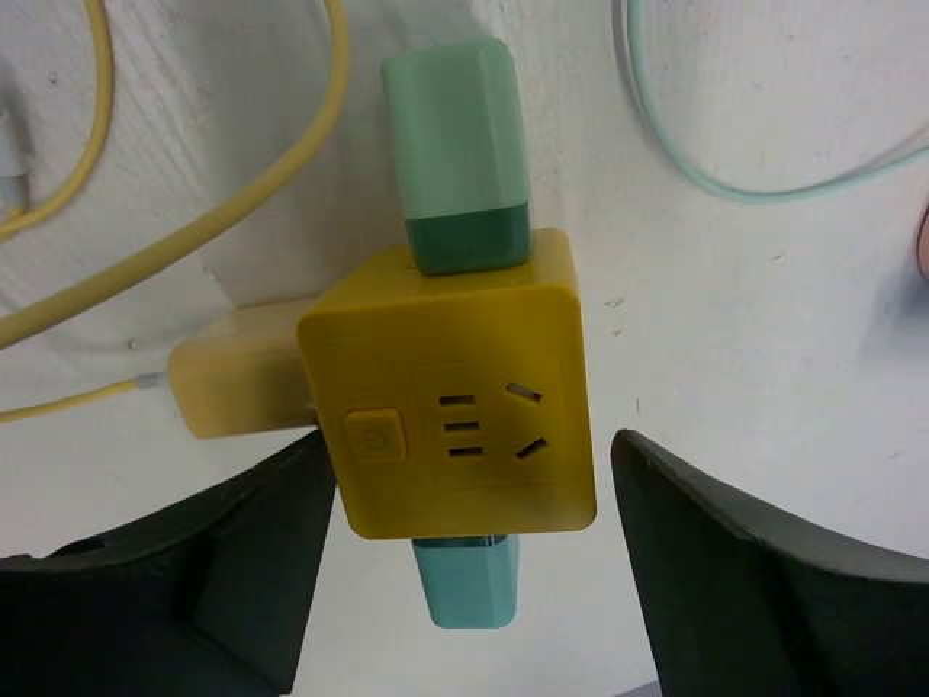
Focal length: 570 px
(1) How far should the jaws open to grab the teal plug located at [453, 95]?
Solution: 0.025 metres
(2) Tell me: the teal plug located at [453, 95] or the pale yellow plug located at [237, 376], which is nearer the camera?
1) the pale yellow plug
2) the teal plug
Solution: 2
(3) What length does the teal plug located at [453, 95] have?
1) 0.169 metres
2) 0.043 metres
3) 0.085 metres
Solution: 2
